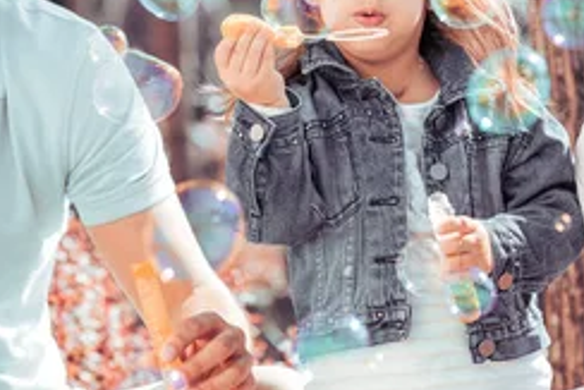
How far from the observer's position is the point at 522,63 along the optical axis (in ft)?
9.25

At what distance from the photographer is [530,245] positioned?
8.26ft

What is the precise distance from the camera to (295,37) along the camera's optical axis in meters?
2.52

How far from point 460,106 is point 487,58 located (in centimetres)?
13

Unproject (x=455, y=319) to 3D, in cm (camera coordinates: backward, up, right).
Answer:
(-259, -16, 22)

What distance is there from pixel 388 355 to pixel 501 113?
0.36 m

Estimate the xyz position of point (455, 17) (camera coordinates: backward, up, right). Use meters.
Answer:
(-2.69, 0.24, 0.23)

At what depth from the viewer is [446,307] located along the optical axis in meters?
2.60

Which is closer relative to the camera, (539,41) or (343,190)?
(343,190)

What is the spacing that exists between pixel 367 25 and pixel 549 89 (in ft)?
2.73

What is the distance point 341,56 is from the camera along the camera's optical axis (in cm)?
270

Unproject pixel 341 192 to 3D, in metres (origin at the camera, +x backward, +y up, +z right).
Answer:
(-2.60, 0.00, 0.07)

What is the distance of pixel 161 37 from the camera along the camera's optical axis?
6354 millimetres

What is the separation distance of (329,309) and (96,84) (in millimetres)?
507

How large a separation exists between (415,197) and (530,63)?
0.34 m

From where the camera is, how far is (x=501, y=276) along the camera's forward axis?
250cm

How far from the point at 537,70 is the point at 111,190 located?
64 centimetres

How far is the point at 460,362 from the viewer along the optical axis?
8.47 ft

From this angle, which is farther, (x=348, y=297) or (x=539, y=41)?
(x=539, y=41)

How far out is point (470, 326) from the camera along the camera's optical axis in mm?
2569
